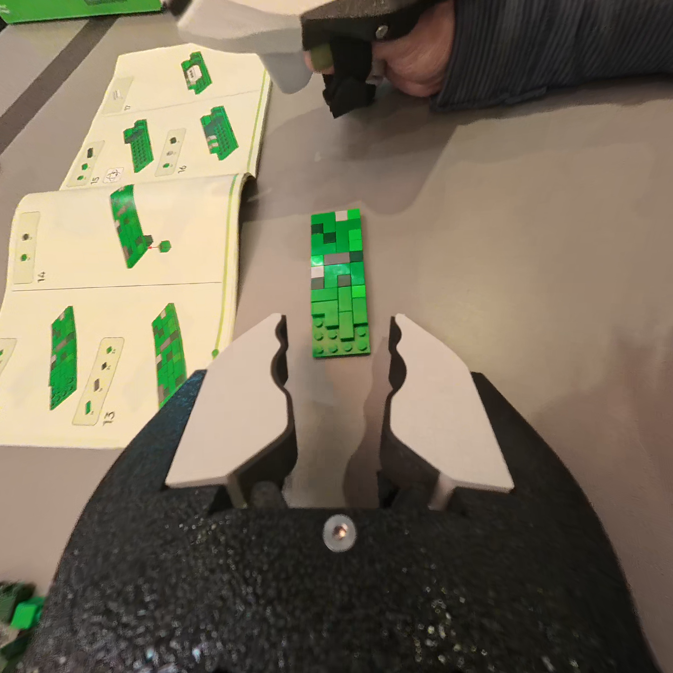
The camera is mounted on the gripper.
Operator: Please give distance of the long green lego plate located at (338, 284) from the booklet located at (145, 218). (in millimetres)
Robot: 145
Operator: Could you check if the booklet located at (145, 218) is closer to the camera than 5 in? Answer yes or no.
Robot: no
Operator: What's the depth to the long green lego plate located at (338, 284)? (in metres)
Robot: 0.166
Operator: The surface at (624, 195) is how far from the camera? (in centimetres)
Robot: 16.5
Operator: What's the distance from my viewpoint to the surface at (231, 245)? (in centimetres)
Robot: 18.2
